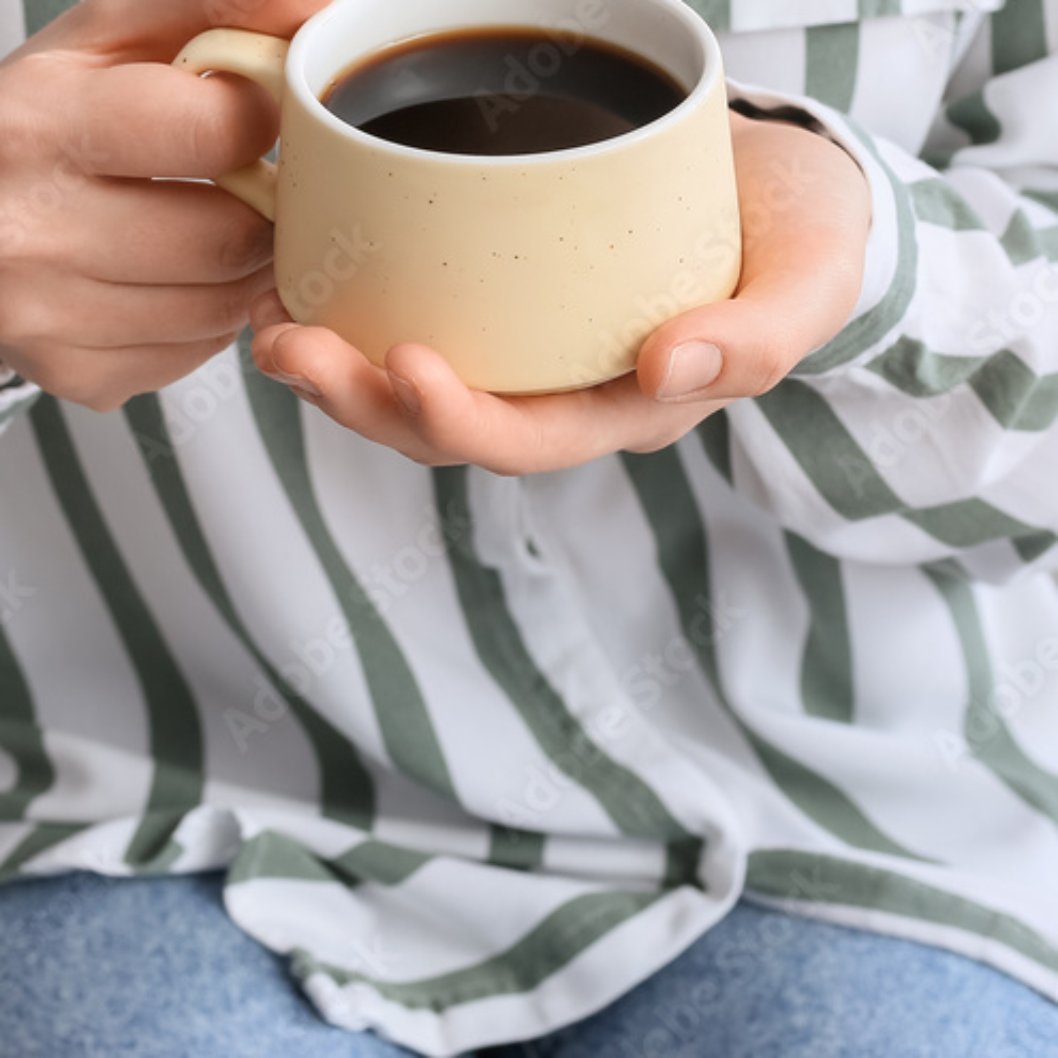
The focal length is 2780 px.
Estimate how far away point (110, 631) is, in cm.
81.1
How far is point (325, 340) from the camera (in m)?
0.54
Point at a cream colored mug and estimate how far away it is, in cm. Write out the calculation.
Pixel: (492, 216)
Edges: (180, 67), (736, 229)
Apparent size = sqrt((736 - 180)**2 + (229 - 67)**2) = 579 px
True size ~ 11.1 cm
Depth = focal length * true size / apparent size = 2780 * 11.1 / 579 = 53.3 cm
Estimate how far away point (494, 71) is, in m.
0.58
